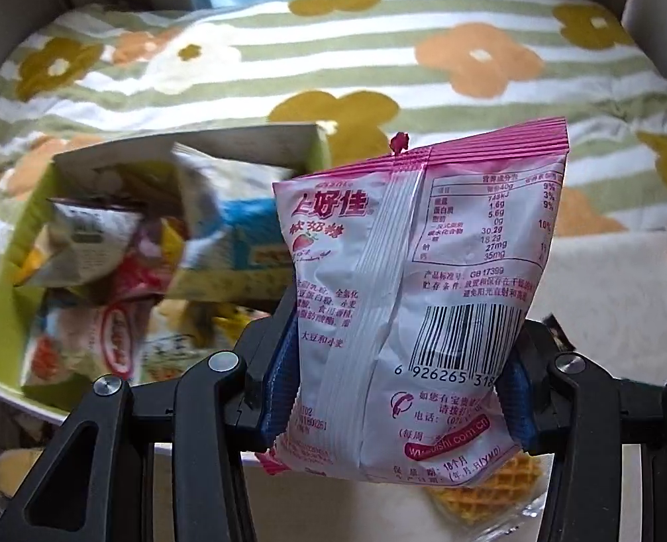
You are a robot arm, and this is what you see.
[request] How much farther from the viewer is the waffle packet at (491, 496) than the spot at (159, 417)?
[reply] 180 mm
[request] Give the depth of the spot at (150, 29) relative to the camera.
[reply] 1104 mm
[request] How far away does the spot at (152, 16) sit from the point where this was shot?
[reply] 1131 mm
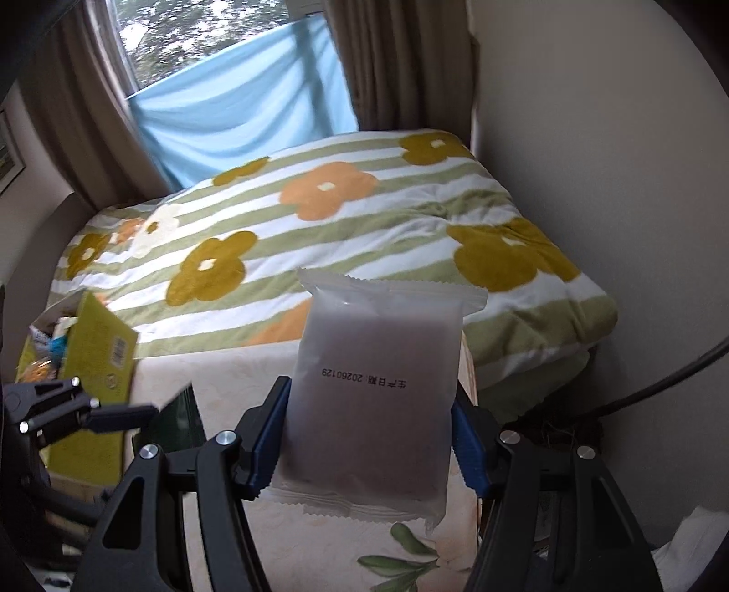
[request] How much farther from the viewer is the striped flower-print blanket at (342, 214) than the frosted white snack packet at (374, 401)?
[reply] 580 mm
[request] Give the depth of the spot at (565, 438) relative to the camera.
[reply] 478 mm
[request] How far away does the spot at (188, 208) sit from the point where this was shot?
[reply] 844 mm
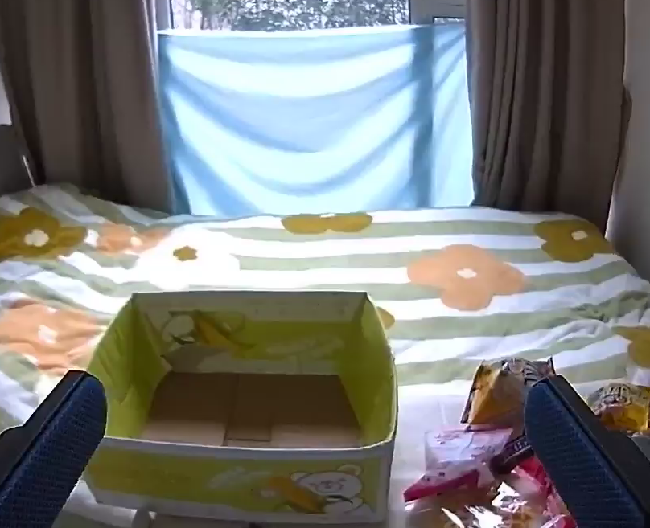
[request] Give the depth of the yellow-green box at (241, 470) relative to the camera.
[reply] 400 mm
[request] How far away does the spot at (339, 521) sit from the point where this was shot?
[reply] 439 mm
